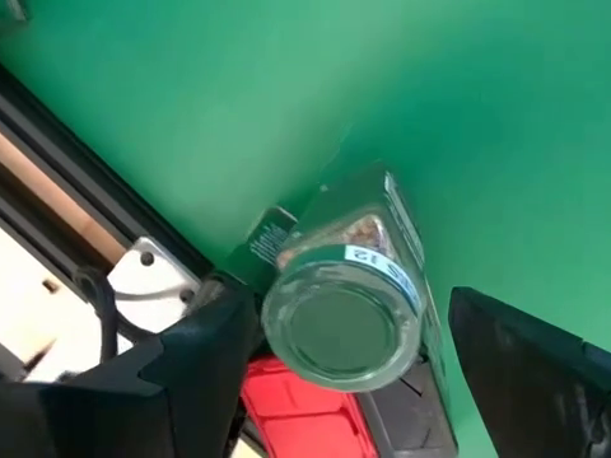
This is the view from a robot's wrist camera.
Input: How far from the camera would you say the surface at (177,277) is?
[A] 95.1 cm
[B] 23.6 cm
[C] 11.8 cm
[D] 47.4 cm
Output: B
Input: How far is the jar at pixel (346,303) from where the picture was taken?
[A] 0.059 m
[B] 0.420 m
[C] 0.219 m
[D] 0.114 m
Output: D
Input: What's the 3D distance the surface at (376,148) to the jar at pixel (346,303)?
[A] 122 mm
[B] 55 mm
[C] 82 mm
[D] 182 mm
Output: A
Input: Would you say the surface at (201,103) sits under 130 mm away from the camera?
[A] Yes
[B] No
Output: B
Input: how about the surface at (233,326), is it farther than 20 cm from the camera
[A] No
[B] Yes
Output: A
